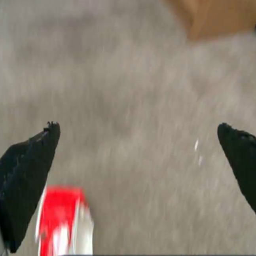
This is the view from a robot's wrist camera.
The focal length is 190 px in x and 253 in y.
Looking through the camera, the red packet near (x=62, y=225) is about 0.28 meters away.
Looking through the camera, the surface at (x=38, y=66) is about 0.47 meters away.
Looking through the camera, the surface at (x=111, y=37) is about 0.58 meters away.
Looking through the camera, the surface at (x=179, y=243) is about 0.34 meters away.
